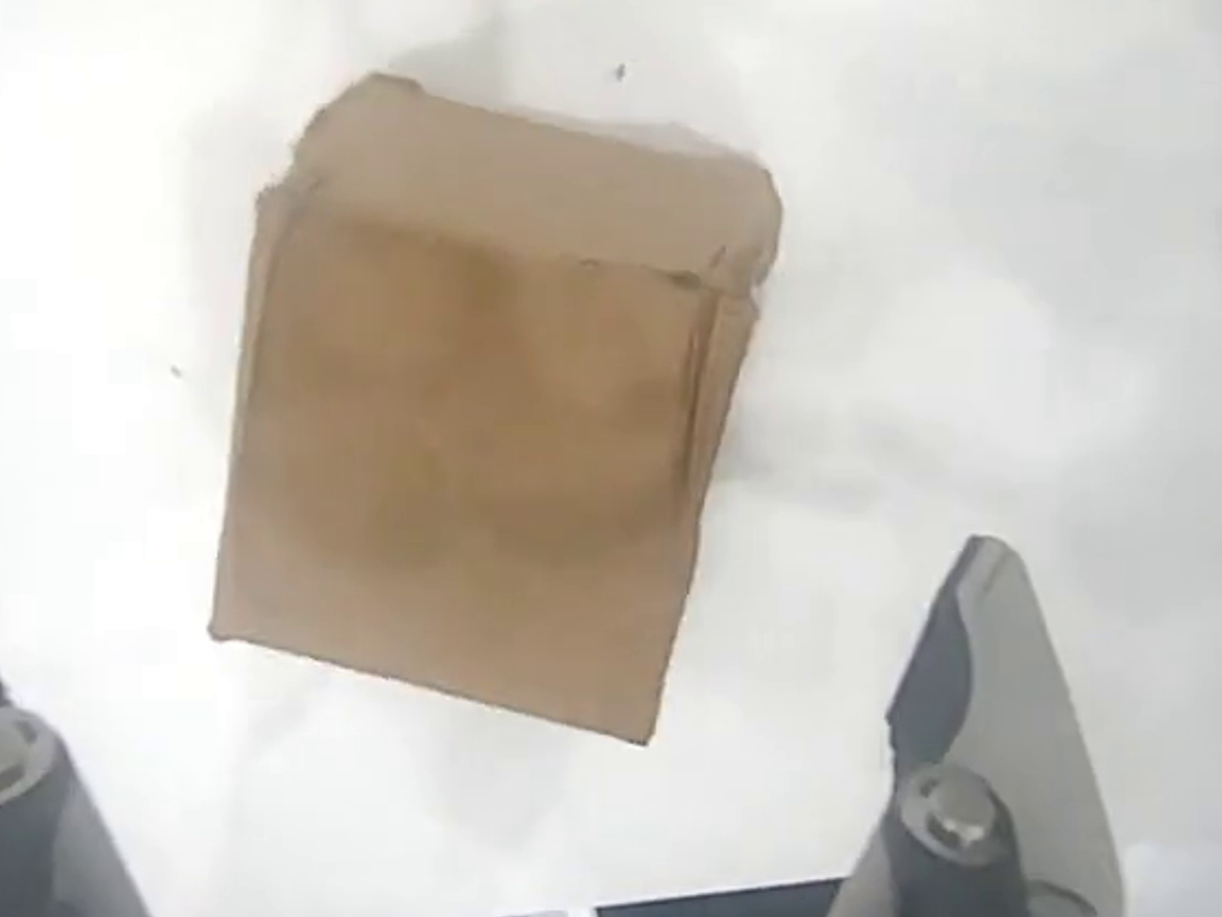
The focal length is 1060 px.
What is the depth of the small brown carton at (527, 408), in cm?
14.5
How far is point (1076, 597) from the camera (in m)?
0.248
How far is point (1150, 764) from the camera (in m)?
0.271
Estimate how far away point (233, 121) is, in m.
0.215
